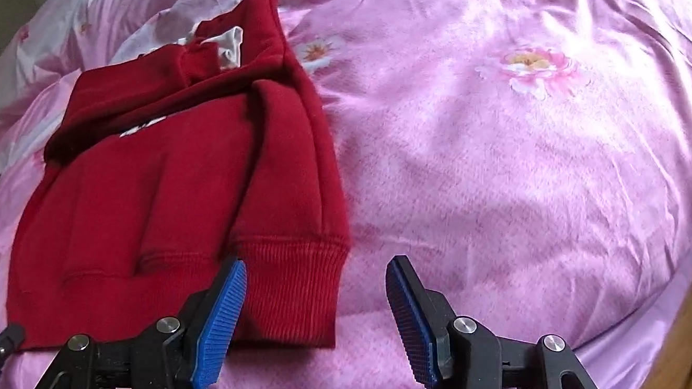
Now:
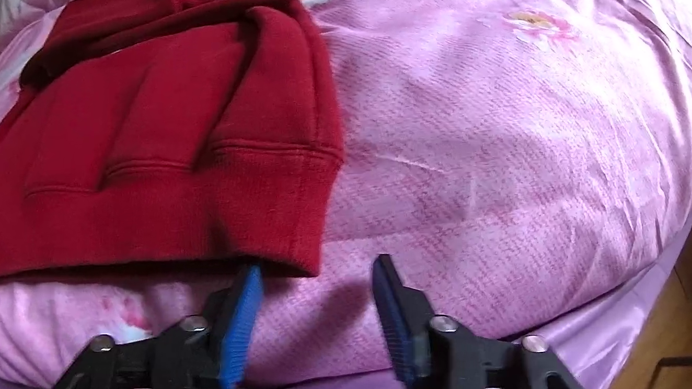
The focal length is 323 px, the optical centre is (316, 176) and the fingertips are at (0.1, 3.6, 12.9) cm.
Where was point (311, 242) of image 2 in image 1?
[325, 328]
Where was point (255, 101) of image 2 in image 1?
[267, 195]
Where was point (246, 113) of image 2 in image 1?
[260, 206]
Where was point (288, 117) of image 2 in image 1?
[297, 210]
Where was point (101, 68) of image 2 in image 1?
[121, 149]
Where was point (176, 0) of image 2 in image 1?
[184, 74]
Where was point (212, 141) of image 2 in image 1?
[232, 237]
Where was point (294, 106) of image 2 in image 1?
[302, 198]
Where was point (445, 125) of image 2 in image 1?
[442, 203]
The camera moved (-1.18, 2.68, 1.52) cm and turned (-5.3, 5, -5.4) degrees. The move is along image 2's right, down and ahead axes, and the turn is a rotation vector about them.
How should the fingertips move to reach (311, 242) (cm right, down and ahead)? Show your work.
Match in image 1: (325, 328)
Lens distortion: too large to triangulate
Estimated depth ≈ 11.7 cm
Right of the camera = (x - centre x) * depth / focal length = (311 - 316) * 11.7 / 323 = -0.2 cm
Down from the camera = (y - centre y) * depth / focal length = (242 - 176) * 11.7 / 323 = 2.4 cm
From the fingertips = (right, down, depth) - fingertips = (-0.2, 2.4, 11.7) - (0.1, 3.6, 12.9) = (-0.3, -1.2, -1.2) cm
Between the fingers? maybe
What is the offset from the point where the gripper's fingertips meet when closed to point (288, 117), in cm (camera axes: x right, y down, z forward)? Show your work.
Match in image 1: (297, 210)
Lens distortion: small
With the camera's turn undone = (297, 210) rotated by (5.3, -5, 5.4) degrees = (267, 177)
Shift in y = 177 - 117 = 60 px
Pixels from centre = 177 - 176 = 1 px
Depth = (focal length * move down - pixels from centre * move ahead) / shift = (323 * 2.68 - 1 * 1.52) / 60 = (865.64 - 1.52) / 60 = 864.12 / 60 = 14.4 cm
Right of the camera = (x - centre x) * depth / focal length = (288 - 316) * 14.4 / 323 = -1.2 cm
Down from the camera = (y - centre y) * depth / focal length = (117 - 176) * 14.4 / 323 = -2.6 cm
From the fingertips = (right, down, depth) - fingertips = (-1.2, -2.6, 14.4) - (0.1, 3.6, 12.9) = (-1.3, -6.2, 1.5) cm
Between the fingers? no
